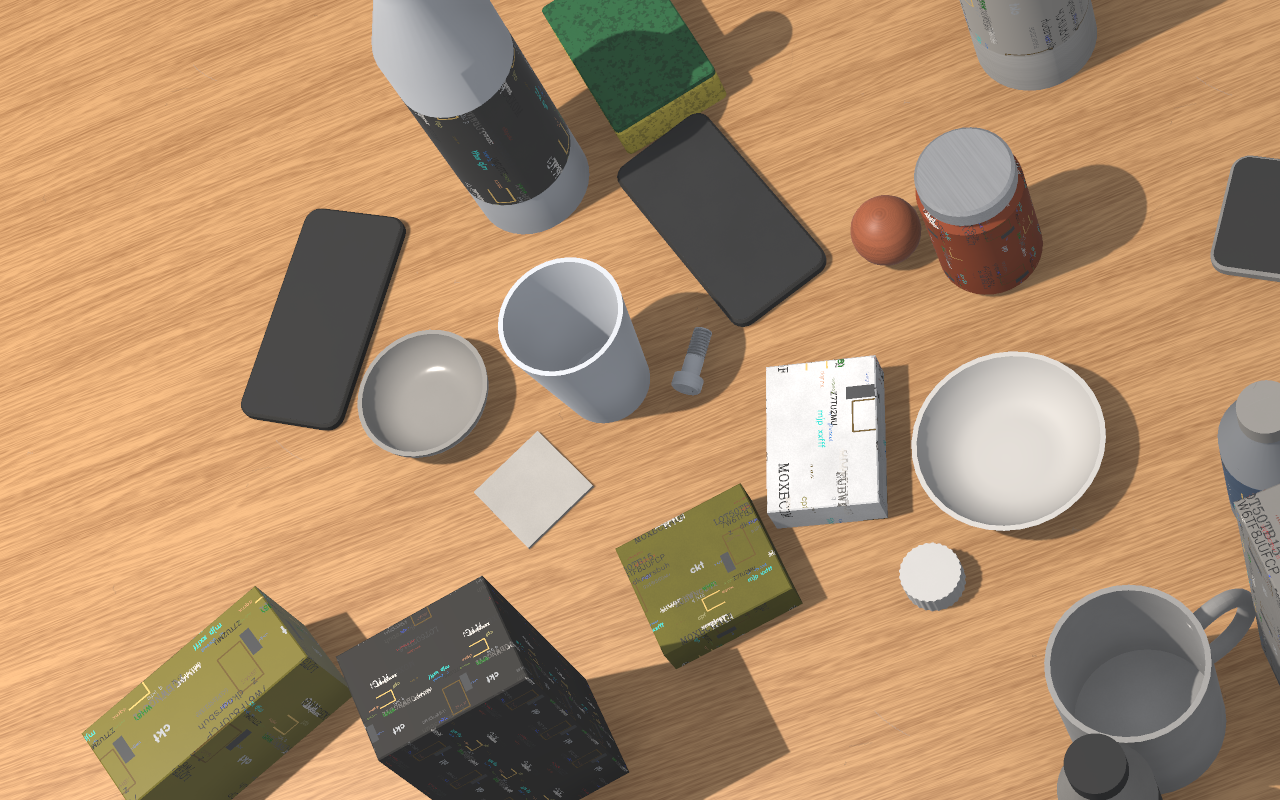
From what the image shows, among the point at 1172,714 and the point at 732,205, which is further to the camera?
the point at 732,205

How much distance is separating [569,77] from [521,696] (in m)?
0.510

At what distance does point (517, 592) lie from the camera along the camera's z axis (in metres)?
1.475

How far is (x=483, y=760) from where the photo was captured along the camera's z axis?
4.294ft

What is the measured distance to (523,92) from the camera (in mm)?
1469

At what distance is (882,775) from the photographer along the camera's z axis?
136.4 centimetres

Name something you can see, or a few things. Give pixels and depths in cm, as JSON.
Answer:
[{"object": "bowl", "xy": [1008, 441], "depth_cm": 141.9}]

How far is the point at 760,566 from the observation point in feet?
4.611

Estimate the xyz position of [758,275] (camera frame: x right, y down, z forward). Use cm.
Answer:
(7.3, -7.7, 150.7)

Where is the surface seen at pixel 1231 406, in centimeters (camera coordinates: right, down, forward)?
(31.4, 0.3, 129.9)

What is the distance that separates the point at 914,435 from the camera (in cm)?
141.4

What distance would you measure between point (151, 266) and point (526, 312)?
1.069ft

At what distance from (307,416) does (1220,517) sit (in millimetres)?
573

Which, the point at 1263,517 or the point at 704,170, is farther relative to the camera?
the point at 704,170

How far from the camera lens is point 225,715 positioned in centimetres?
141.3

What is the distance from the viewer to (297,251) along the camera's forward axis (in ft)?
5.293

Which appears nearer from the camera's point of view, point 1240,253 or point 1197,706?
point 1197,706

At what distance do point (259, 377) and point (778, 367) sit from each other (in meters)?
0.352
